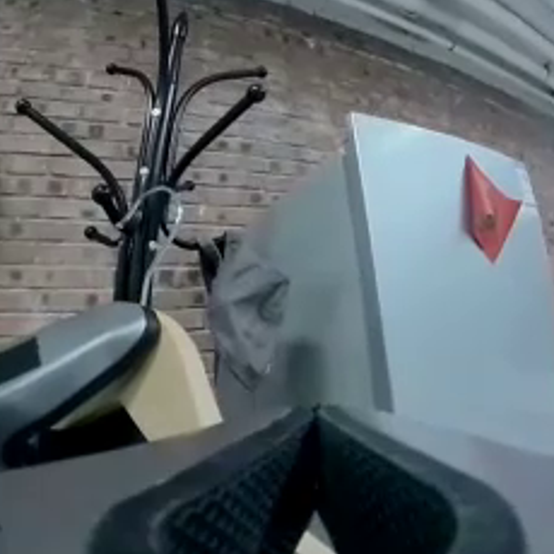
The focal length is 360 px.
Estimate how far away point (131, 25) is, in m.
1.083
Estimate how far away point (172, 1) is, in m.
1.188
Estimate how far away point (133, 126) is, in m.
1.001
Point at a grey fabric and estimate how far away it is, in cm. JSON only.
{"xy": [249, 292], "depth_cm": 46.6}
